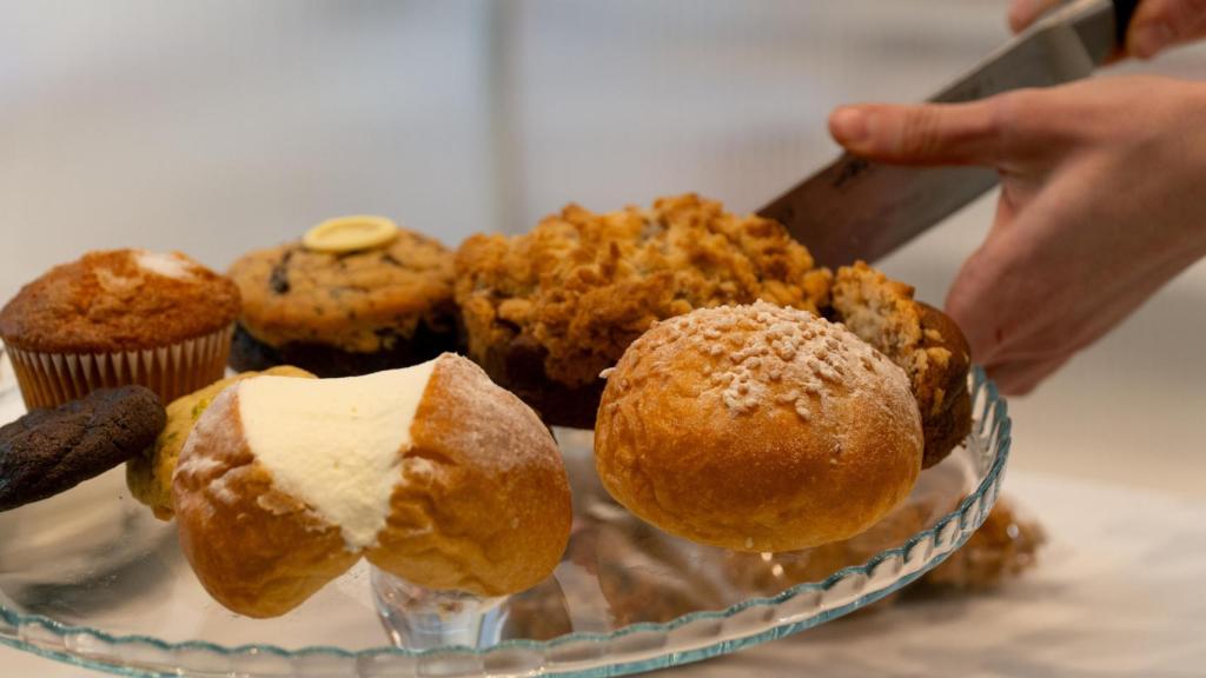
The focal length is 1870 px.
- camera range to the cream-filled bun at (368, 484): 49 centimetres
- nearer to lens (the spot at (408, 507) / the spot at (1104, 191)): the spot at (408, 507)
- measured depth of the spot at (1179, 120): 71 centimetres
